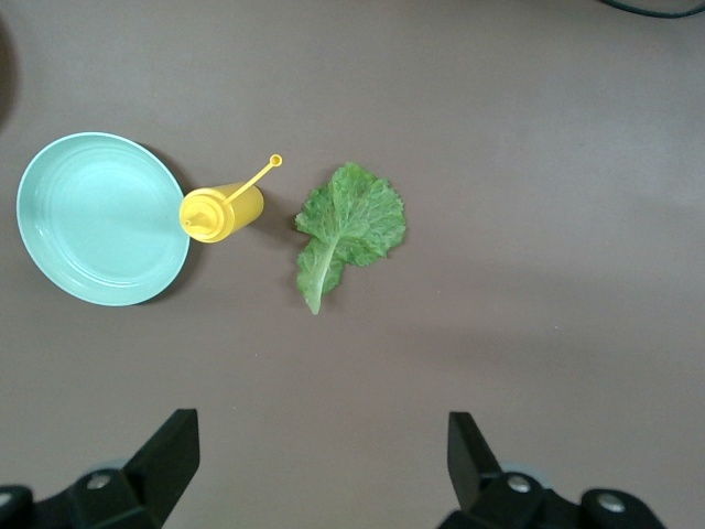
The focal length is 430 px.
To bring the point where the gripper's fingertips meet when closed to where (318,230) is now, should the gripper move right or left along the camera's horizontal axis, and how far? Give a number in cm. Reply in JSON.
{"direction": "left", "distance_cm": 3.1}

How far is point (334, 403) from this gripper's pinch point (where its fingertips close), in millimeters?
415

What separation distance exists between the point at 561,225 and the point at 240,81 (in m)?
0.404

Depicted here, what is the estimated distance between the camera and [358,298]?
527 mm

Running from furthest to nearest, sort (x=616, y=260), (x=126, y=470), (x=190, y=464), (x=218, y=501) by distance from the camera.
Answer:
(x=218, y=501) > (x=616, y=260) > (x=190, y=464) > (x=126, y=470)

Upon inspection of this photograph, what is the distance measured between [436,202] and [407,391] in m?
0.246

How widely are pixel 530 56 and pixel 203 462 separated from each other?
0.652 meters

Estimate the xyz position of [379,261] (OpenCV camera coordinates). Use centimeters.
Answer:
(2.9, -0.6, 51.7)

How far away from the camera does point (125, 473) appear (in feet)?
0.371

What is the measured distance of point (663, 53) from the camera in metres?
0.459

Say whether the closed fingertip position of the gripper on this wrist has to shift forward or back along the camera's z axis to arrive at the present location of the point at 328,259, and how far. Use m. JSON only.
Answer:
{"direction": "forward", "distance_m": 0.324}

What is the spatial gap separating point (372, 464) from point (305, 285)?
0.276 meters

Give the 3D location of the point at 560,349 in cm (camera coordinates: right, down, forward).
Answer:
(26.0, 10.6, 53.8)

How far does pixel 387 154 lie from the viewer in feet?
1.601

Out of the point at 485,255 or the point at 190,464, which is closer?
the point at 190,464

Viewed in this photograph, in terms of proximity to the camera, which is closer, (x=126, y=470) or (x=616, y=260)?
(x=126, y=470)

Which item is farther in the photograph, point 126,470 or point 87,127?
point 87,127

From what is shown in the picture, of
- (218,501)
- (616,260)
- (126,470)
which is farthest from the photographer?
(218,501)

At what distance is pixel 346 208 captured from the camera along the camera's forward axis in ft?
1.581

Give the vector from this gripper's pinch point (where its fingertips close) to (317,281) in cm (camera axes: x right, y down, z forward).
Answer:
(-3.2, -4.2, 32.4)

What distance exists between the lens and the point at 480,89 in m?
0.470

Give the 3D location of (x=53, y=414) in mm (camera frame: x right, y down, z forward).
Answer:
(-407, 201, 569)

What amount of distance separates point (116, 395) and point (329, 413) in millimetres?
285

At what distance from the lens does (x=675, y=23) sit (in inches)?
17.83

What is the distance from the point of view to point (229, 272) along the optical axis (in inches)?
20.56

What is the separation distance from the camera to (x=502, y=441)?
0.569 metres

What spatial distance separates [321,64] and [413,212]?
194 mm
